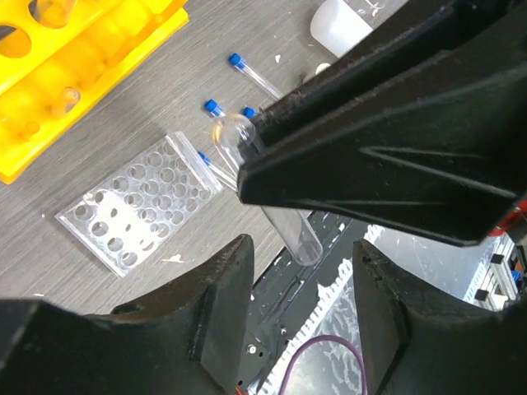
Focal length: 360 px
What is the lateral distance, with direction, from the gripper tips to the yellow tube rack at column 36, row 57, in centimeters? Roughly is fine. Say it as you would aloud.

left eighteen centimetres

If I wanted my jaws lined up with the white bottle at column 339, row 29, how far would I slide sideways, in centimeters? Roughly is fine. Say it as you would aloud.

right five centimetres

